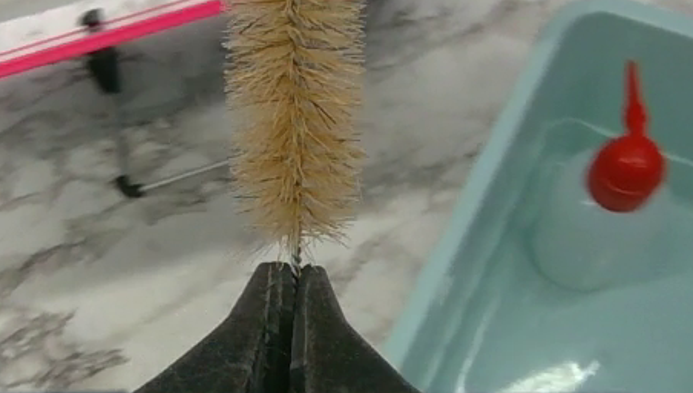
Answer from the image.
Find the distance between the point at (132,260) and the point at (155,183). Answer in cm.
6.2cm

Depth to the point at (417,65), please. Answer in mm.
518mm

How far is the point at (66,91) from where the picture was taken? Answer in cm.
54.8cm

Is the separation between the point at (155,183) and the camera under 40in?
yes

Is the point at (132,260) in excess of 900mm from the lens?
no

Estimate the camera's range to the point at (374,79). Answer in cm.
51.7cm

